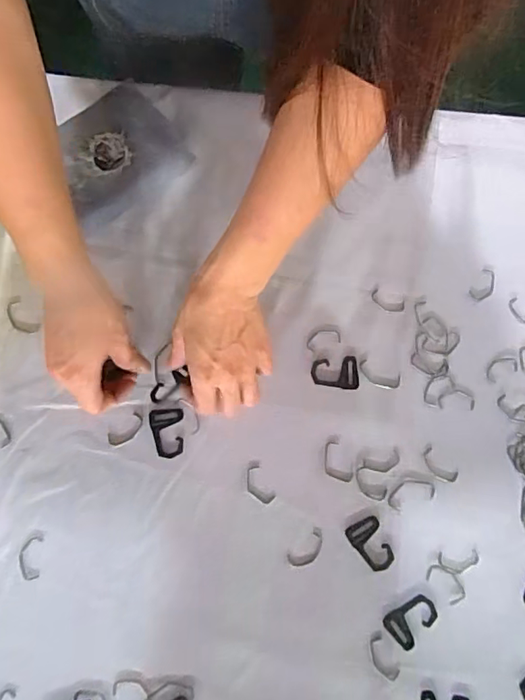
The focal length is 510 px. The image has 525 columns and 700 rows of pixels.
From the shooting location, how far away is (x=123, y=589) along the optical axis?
1.498 feet

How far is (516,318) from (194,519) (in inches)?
13.53

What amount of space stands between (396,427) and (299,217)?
222mm

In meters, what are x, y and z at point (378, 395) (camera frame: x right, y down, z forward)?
(0.105, 0.039, 0.462)

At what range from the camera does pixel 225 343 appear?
0.39 meters

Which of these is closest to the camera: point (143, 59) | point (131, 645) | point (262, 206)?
point (262, 206)

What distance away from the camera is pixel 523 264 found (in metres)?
0.48

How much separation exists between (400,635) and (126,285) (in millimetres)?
382

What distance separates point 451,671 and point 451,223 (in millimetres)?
385

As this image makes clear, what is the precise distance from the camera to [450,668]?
1.443 ft

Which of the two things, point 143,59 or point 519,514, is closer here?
point 519,514

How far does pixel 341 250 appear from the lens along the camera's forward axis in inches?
18.78

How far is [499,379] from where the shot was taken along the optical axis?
1.513 ft

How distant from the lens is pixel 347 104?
10.90 inches

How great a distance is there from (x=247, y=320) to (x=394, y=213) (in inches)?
7.70

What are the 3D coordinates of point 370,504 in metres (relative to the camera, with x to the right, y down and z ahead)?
(0.094, 0.131, 0.455)

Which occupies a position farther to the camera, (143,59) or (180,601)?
(143,59)

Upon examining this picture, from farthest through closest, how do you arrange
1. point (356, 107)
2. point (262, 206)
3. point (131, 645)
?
point (131, 645) → point (262, 206) → point (356, 107)

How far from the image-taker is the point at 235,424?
463mm

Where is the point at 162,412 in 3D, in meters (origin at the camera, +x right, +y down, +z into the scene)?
(-0.088, 0.053, 0.467)

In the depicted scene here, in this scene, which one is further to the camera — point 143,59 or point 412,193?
point 143,59

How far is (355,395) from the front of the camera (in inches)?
18.22

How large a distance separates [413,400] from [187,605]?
258mm
